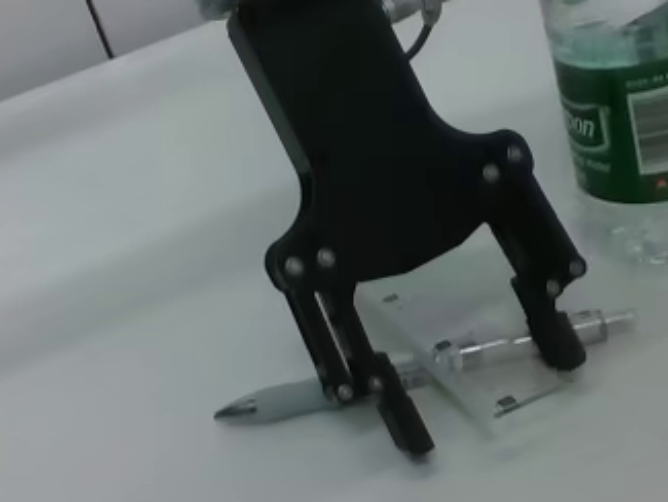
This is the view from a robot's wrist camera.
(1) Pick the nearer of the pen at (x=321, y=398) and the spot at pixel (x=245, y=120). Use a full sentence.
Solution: Between the pen at (x=321, y=398) and the spot at pixel (x=245, y=120), the one closer to the camera is the pen at (x=321, y=398).
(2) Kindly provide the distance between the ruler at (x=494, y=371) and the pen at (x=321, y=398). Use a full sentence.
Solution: Measured in 3D, the distance from the ruler at (x=494, y=371) to the pen at (x=321, y=398) is 60 millimetres.
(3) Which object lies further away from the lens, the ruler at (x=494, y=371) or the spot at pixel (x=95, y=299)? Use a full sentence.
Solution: Given the ruler at (x=494, y=371) and the spot at pixel (x=95, y=299), the farther one from the lens is the spot at pixel (x=95, y=299).
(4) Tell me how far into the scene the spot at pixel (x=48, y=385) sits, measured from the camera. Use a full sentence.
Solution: The z-distance from the camera to the spot at pixel (x=48, y=385) is 497 millimetres.
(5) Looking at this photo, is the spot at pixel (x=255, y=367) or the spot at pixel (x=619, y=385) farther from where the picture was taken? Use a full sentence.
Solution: Out of the spot at pixel (x=255, y=367) and the spot at pixel (x=619, y=385), the one further from the camera is the spot at pixel (x=255, y=367).
